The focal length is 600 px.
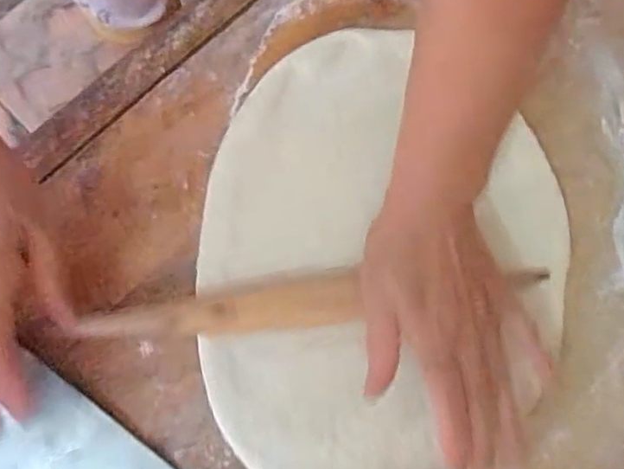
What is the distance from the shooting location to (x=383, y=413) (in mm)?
384

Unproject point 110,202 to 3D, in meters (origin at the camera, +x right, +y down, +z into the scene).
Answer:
(-0.141, -0.023, 0.441)

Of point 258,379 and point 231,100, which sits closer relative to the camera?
point 258,379

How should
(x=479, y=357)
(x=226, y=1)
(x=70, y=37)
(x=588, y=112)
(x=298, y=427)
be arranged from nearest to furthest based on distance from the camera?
(x=479, y=357) < (x=298, y=427) < (x=588, y=112) < (x=226, y=1) < (x=70, y=37)

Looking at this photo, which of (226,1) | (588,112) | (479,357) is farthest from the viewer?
(226,1)

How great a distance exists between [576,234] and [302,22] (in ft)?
0.852

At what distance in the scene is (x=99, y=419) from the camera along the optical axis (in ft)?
1.341

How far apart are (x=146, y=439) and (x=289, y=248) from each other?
0.154m

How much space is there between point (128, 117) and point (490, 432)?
33.2 cm

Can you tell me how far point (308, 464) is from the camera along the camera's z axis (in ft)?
1.272

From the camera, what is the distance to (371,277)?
1.214 ft

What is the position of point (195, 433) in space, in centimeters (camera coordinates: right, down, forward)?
(-7.5, 13.0, 41.1)

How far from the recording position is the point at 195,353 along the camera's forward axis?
41.9 centimetres

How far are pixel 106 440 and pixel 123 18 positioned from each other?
0.486m

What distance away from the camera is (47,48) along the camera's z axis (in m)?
1.166

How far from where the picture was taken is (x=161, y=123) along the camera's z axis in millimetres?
451

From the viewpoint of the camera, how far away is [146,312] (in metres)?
0.388

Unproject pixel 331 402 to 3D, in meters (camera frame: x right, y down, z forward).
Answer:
(0.014, 0.107, 0.393)

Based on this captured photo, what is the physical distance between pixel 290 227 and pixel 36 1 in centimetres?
101.1

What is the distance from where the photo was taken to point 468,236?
360mm

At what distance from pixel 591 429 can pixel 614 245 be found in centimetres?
12.7

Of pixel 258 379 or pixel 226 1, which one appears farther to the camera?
pixel 226 1

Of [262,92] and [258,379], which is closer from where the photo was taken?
[258,379]
